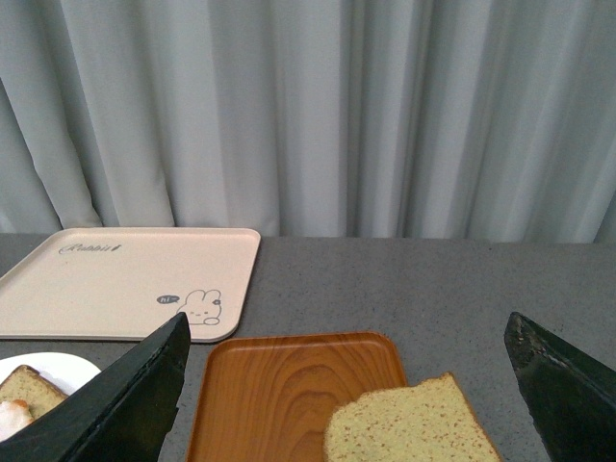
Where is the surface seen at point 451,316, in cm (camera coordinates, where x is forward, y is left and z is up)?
(51.0, -19.1, -10.8)

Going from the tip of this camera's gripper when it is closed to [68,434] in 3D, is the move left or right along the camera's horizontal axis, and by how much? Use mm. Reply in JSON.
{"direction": "left", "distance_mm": 46}

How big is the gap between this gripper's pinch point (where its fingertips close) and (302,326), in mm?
404

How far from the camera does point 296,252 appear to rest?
64.7cm

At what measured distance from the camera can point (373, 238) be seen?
2.261 ft

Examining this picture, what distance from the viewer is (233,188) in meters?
0.642

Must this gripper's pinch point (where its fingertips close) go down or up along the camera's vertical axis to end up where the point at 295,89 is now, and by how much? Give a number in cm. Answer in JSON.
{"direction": "up", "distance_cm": 24.3}

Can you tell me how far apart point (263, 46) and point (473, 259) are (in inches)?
18.27

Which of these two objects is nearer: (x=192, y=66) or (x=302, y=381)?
(x=302, y=381)

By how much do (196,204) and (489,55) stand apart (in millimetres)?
514

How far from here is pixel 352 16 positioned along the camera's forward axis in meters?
0.533

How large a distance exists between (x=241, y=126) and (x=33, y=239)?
436 mm

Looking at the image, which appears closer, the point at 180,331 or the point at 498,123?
the point at 180,331

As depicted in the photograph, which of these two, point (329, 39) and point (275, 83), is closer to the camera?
point (329, 39)

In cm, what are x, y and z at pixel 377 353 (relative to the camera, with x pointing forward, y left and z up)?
(45.1, -8.2, -13.9)

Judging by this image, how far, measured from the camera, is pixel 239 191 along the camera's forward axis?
2.120 feet

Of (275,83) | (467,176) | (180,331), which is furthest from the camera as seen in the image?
(467,176)

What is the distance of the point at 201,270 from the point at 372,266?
270 mm

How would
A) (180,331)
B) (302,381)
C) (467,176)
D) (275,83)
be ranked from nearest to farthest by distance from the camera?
(180,331) < (302,381) < (275,83) < (467,176)

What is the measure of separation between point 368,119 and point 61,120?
0.482m

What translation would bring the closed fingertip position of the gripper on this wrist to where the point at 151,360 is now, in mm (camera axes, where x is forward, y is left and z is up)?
(-21, 40, -3)

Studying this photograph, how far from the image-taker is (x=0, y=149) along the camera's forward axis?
0.606 metres

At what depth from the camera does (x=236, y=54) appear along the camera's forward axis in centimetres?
53.6

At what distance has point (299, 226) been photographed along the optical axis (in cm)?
69.9

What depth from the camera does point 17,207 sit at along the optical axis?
66.8 centimetres

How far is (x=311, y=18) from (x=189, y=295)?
0.420 metres

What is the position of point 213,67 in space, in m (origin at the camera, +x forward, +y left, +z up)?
(0.539, 0.134, 0.237)
